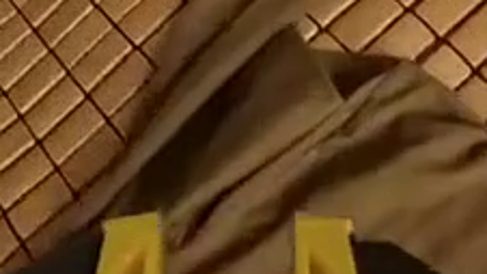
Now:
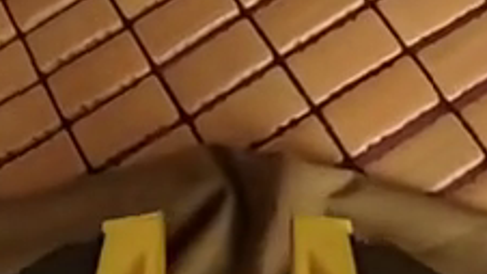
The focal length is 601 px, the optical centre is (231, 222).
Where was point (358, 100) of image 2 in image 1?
[139, 16]
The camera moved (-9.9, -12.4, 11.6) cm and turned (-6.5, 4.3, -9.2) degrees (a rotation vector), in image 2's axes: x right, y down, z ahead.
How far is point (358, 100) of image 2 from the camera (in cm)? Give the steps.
Match in image 1: (139, 16)
Lens distortion: too large to triangulate
Depth by eye ≈ 20.1 cm
